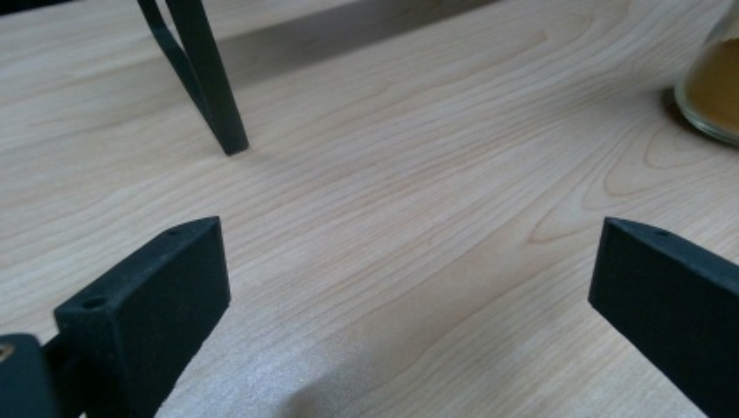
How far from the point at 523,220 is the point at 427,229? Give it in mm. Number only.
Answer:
34
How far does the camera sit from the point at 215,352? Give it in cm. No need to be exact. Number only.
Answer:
11
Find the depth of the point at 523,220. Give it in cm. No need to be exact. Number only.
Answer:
13
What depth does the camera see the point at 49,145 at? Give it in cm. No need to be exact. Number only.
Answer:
18
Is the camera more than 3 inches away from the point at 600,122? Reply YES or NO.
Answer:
YES
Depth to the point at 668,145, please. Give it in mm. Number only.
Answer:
160
